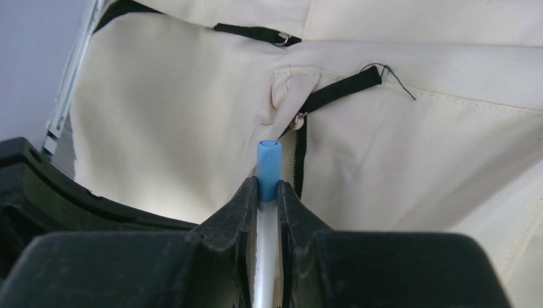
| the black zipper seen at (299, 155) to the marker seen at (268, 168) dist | 0.042 meters |
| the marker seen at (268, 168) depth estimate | 0.137 meters |
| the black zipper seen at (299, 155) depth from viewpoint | 0.173 meters |
